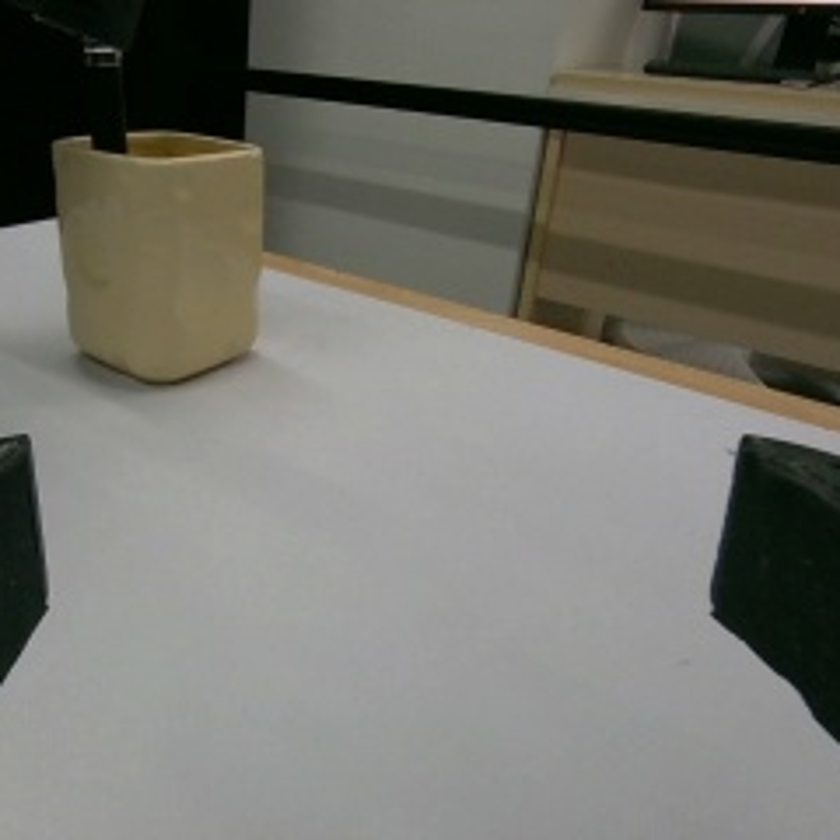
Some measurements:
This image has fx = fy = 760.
Which side of the image, left or right, is nearer to the cup?
[1] right
[2] left
2

If this photo were placed immediately to the left of another photo, would the cup be closer to the join than to this photo's outer edge?
[1] yes
[2] no
2

